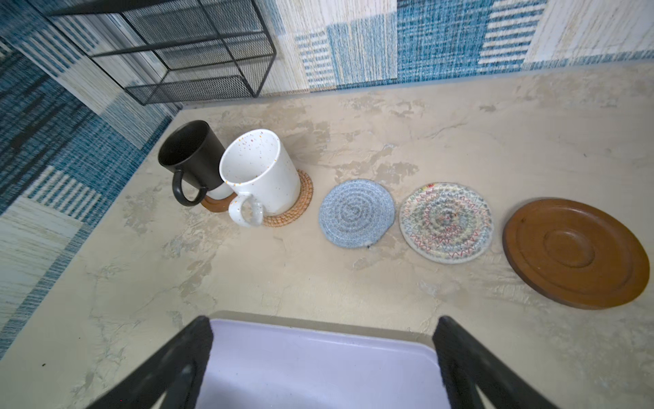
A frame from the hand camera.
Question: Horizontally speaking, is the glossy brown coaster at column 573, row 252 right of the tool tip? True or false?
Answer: true

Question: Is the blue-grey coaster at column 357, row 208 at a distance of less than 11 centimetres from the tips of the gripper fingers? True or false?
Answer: false

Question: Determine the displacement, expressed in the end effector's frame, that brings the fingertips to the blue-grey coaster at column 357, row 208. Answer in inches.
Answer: right by 2.1 inches, down by 2.7 inches and forward by 9.0 inches

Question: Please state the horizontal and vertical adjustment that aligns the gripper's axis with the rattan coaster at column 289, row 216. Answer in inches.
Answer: left by 1.9 inches and down by 3.7 inches

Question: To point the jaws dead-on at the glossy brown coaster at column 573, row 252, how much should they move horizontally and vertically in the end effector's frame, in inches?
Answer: right by 10.3 inches and down by 2.5 inches

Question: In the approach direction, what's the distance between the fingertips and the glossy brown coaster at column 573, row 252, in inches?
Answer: around 4.9 inches

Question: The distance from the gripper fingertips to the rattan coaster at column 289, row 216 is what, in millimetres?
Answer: around 273 millimetres

